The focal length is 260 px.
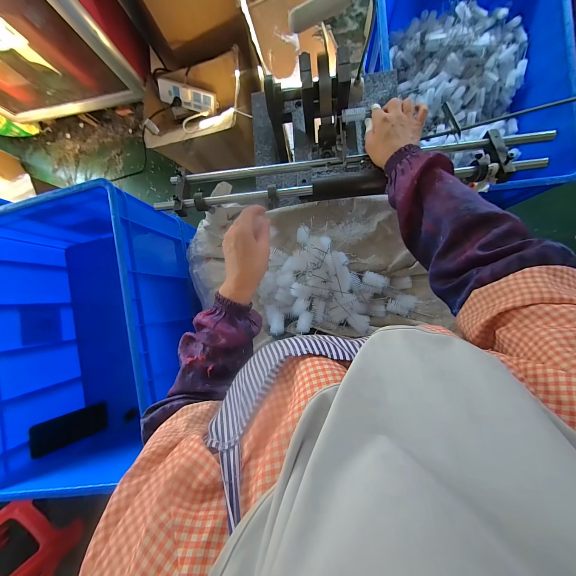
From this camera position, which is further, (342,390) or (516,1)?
(516,1)

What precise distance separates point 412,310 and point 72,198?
748 millimetres

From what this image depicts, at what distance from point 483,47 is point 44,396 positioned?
1439mm

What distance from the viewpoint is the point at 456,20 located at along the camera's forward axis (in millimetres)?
642

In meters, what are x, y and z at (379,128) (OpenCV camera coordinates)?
(0.139, -0.242, 0.396)

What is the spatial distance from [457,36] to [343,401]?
3.050ft

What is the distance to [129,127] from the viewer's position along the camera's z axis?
134.2 centimetres

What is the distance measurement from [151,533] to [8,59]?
2.027 meters

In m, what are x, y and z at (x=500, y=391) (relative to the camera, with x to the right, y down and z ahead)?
(0.134, 0.065, 0.164)

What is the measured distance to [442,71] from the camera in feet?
2.238

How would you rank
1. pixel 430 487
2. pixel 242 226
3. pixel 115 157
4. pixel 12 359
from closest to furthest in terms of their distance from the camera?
pixel 430 487, pixel 242 226, pixel 12 359, pixel 115 157

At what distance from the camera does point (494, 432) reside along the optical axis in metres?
0.147

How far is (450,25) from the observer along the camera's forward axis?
652 millimetres

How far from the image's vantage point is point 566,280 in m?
0.245

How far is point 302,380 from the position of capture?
0.220 metres

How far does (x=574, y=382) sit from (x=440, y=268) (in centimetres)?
19.5

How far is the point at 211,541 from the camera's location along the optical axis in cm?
16.0

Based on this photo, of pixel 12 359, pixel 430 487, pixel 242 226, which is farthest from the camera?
pixel 12 359

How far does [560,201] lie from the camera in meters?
1.002

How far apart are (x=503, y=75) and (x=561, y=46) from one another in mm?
110

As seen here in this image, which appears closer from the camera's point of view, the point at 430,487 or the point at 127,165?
the point at 430,487

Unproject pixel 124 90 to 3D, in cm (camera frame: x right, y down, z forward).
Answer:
(-67.8, -82.1, 108.3)
